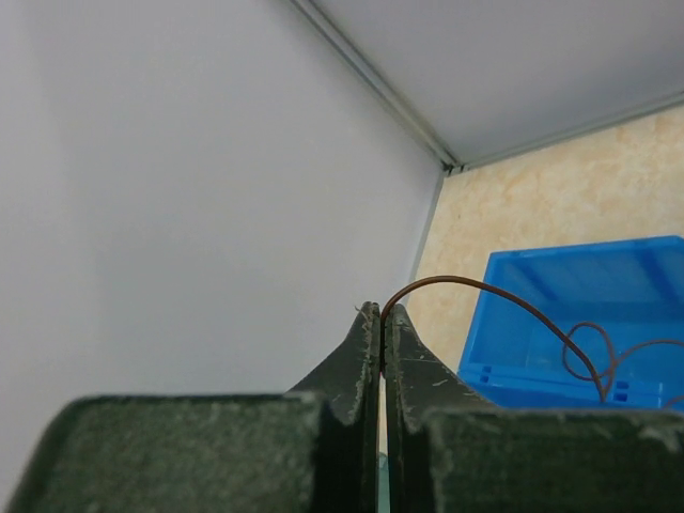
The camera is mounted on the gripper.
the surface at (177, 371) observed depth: 57.3 cm
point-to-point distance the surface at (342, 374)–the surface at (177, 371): 53.1 cm
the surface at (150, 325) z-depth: 56.0 cm
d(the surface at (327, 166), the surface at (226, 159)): 17.5 cm
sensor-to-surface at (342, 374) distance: 9.3 cm
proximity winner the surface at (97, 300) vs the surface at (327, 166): the surface at (97, 300)
